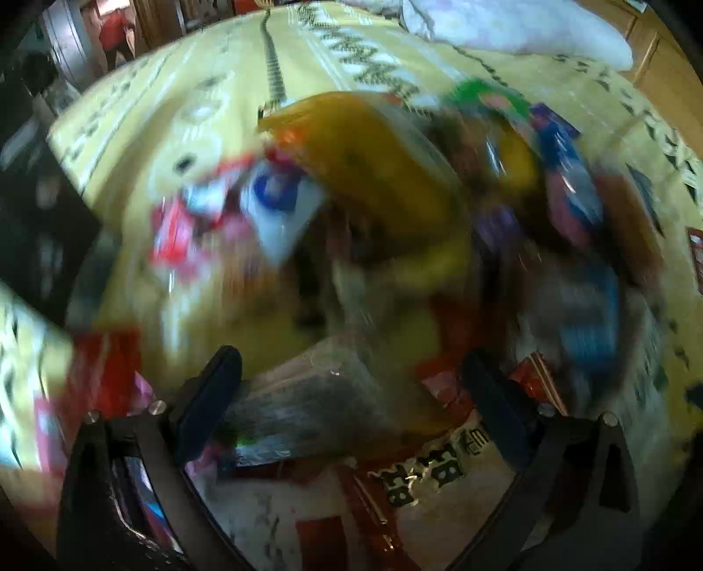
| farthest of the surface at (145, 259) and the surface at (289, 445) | the surface at (145, 259) |
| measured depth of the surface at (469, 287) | 4.5 inches |
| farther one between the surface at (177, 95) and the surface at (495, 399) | the surface at (177, 95) |
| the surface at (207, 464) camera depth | 3.3 inches |
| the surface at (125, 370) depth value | 3.9 inches |
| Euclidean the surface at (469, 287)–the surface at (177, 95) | 15.4 inches |
